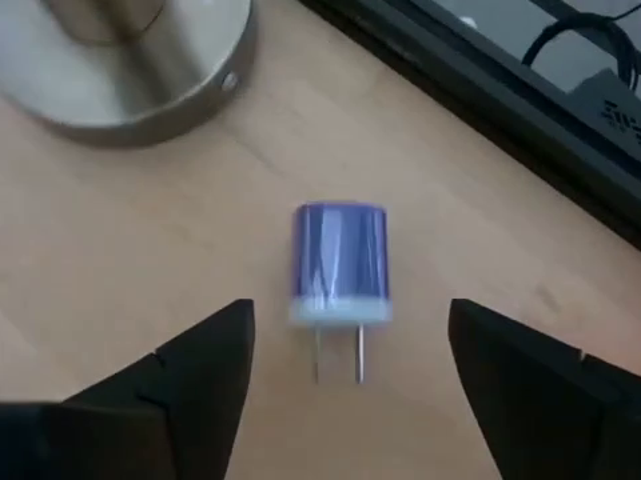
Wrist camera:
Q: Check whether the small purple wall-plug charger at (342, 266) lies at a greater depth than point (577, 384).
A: Yep.
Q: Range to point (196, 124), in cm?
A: 15.6
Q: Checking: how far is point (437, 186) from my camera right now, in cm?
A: 16.4
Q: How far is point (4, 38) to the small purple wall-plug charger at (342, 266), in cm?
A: 14.0
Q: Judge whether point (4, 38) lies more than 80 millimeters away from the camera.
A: Yep.
